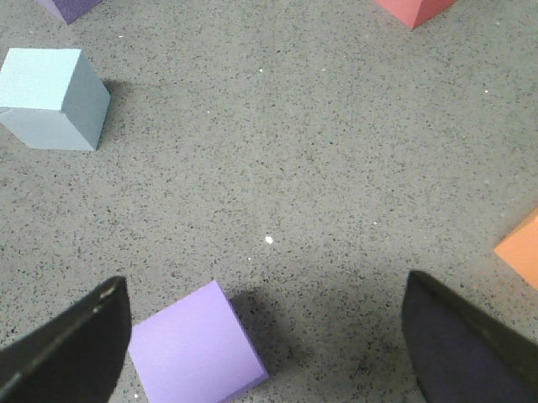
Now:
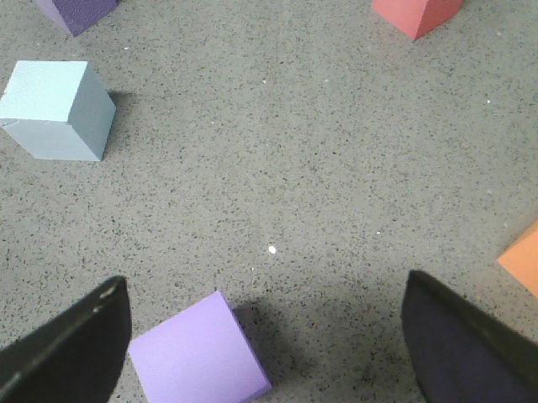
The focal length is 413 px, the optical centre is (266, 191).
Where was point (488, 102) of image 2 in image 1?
[486, 91]
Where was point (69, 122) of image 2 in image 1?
[62, 111]
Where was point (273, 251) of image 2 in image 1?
[270, 241]
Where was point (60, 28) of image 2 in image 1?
[54, 16]
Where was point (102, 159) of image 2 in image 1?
[97, 149]
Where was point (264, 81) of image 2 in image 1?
[260, 70]
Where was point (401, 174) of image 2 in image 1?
[398, 164]
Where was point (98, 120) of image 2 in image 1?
[93, 109]
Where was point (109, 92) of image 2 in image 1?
[104, 81]
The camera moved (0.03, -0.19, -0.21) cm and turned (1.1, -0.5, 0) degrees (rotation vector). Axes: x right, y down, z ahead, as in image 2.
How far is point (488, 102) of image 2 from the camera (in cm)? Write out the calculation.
Same point in image 1: (486, 91)
Lens distortion: small
Without the rotation = (486, 91) rotated by (-1.1, 0.5, 0) degrees = (490, 99)
Shift in y = 99 - 102 = -3 px, too small to triangulate
Estimated depth: about 37.2 cm
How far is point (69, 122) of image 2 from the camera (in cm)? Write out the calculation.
Same point in image 1: (62, 111)
Lens distortion: small
Without the rotation = (62, 111) rotated by (-1.1, 0.5, 0) degrees = (67, 120)
Shift in x = 67 - 69 = -2 px, too small to triangulate
Estimated depth: about 31.5 cm
